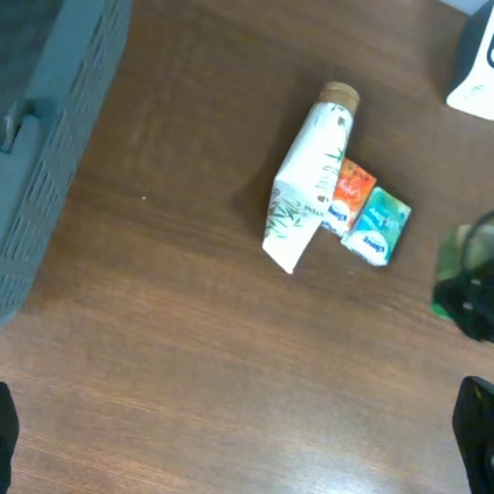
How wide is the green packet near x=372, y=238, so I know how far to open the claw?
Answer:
Roughly 2.0 inches
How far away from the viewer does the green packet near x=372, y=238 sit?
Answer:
Roughly 19.2 inches
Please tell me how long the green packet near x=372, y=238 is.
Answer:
Roughly 3.0 inches
